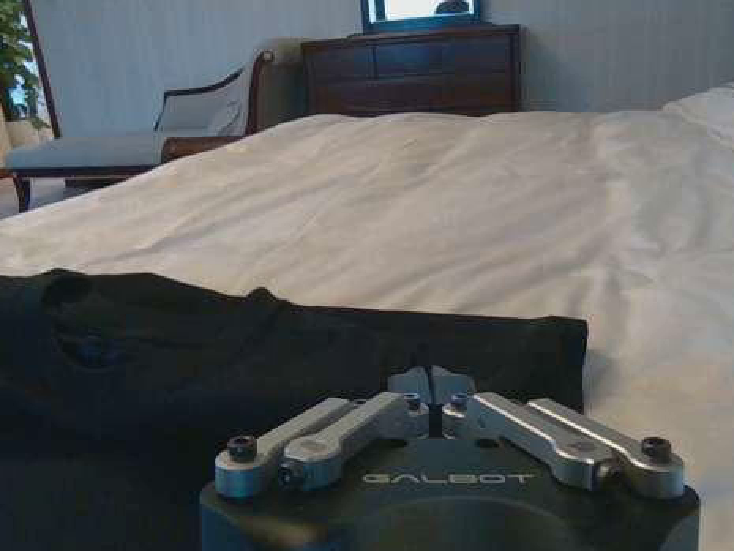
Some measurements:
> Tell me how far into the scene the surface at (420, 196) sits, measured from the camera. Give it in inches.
about 34.1 inches
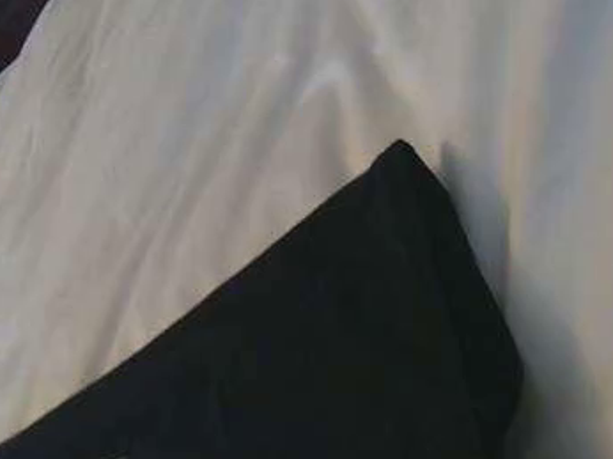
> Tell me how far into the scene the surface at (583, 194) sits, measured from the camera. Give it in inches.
about 7.3 inches
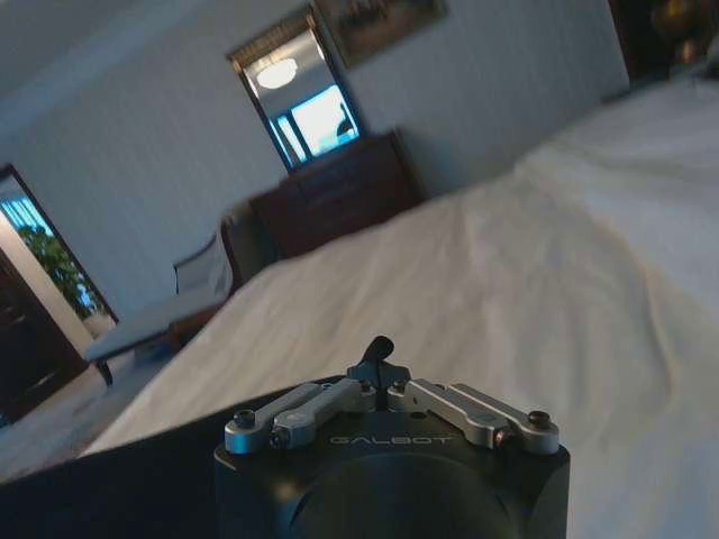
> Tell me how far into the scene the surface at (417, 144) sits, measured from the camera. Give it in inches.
about 132.6 inches
